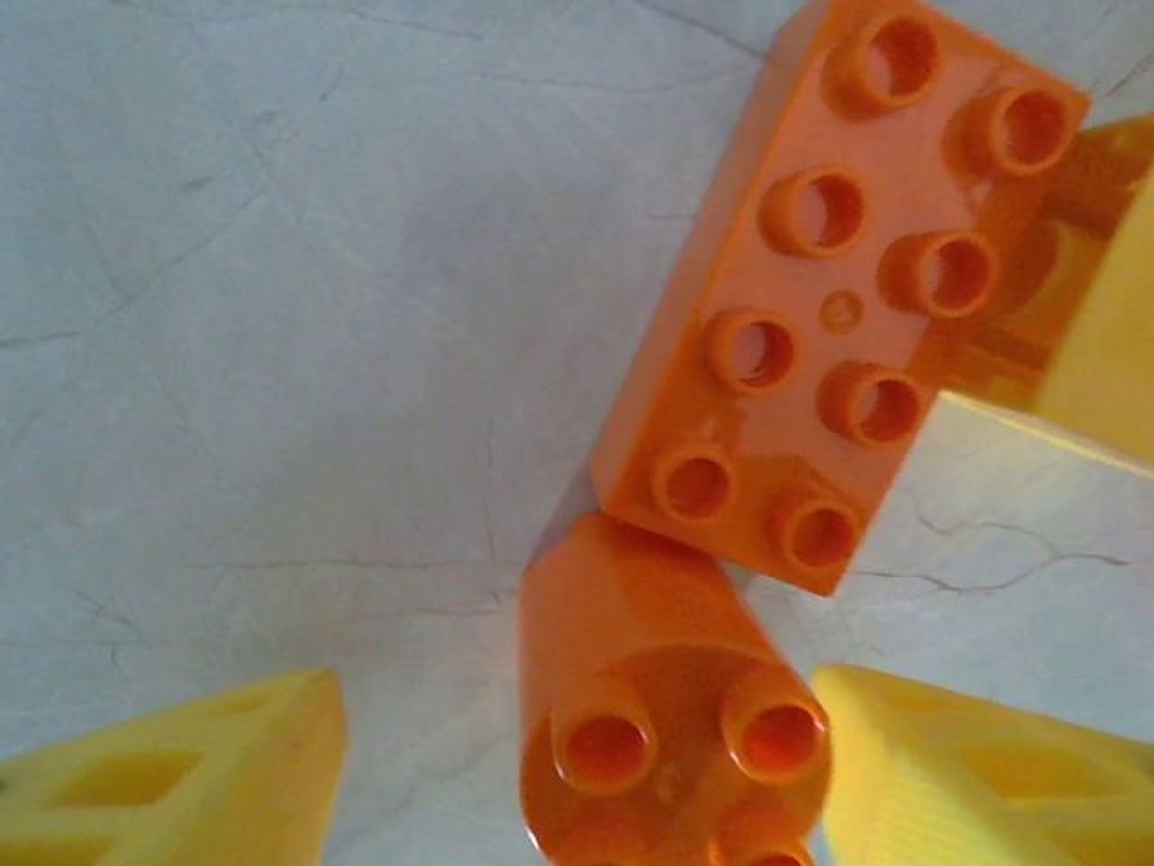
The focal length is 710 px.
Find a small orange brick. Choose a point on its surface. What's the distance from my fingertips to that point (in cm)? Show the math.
Where the fingertips would meet: pixel (572, 703), depth ~ 9.3 cm
Small orange brick: pixel (659, 711), depth ~ 6.7 cm
Ahead = object depth - fingertip depth = 6.7 - 9.3 = -2.6 cm
Right of the fingertips ~ 0.8 cm
Down from the fingertips ~ -0.9 cm
Distance = sqrt(ahead**2 + right**2 + down**2) = sqrt((-2.6)**2 + 0.8**2 + (-0.9)**2) = 2.9 cm
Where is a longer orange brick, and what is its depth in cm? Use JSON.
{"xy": [821, 309], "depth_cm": 7.9}
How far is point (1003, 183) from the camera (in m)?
0.08
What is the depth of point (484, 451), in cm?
9.9
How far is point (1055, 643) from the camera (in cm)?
11.3
